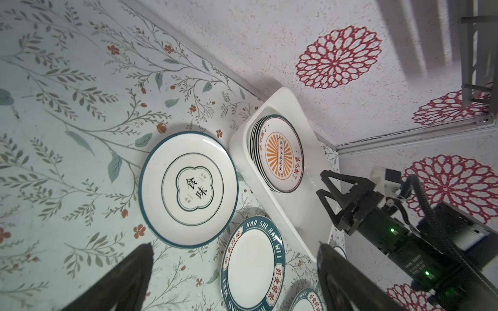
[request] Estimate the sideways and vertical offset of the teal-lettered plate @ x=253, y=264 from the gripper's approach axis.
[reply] 3.3 cm right; 26.4 cm down
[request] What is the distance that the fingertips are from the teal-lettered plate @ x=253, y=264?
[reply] 31.0 cm
